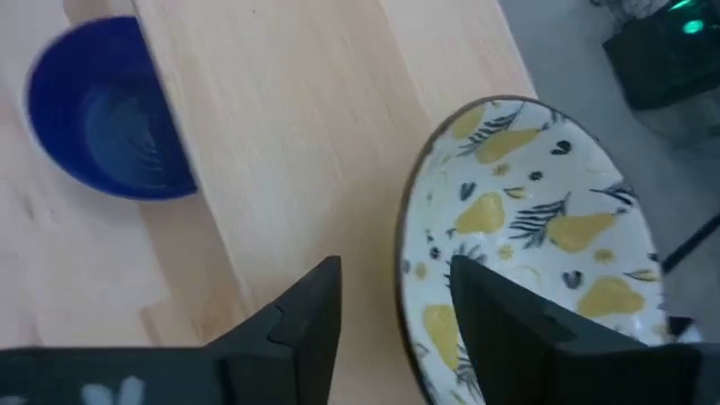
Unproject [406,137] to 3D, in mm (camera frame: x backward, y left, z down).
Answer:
(-161, -20, -29)

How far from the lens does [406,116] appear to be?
0.537 feet

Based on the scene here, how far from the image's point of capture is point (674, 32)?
182.9 cm

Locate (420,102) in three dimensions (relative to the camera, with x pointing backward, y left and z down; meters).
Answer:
(-0.169, -0.027, -0.047)

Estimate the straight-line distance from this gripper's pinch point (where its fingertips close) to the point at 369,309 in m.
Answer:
0.04

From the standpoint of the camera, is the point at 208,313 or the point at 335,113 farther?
the point at 208,313

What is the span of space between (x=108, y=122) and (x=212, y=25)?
0.16m

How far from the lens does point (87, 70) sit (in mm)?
223

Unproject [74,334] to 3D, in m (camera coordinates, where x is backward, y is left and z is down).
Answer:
(-0.214, 0.169, 0.077)

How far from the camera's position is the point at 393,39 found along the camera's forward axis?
6.71 inches

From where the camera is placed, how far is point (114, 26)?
8.57 inches

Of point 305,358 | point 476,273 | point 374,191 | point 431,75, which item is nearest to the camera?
point 305,358

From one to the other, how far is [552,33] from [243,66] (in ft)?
6.88

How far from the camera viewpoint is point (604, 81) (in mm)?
1893

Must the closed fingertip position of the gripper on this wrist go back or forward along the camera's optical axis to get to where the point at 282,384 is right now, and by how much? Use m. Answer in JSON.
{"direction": "back", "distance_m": 0.056}

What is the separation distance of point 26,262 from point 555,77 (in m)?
2.00

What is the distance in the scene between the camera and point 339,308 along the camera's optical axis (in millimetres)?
99

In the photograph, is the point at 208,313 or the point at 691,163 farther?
the point at 691,163

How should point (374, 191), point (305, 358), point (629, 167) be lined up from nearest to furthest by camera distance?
1. point (305, 358)
2. point (374, 191)
3. point (629, 167)

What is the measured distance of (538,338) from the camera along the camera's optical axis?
0.204 ft

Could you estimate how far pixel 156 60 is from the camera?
124mm

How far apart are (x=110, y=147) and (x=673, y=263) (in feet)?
7.77

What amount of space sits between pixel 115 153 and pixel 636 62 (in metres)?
2.44

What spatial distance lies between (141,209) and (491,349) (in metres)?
0.24

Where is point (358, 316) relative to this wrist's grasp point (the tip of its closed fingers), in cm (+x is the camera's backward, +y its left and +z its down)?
(-2.5, 1.2, 2.3)

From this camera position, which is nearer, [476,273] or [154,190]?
[476,273]

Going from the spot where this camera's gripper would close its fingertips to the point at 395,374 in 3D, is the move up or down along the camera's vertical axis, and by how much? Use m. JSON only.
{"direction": "down", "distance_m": 0.044}
